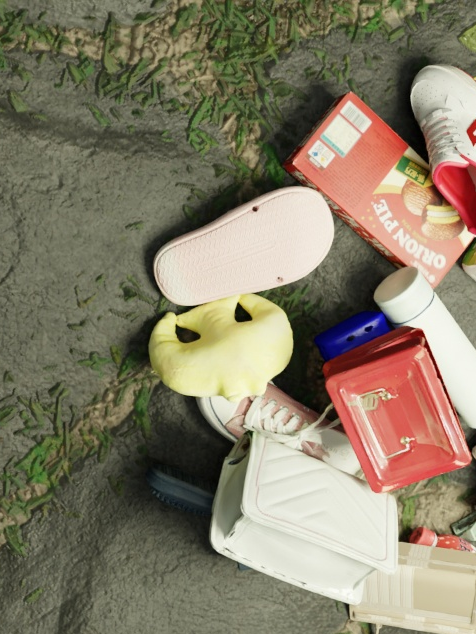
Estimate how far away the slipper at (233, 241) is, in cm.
108.0
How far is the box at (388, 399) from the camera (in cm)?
105.5
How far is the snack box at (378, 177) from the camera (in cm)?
112.3
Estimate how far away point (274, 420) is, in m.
1.059
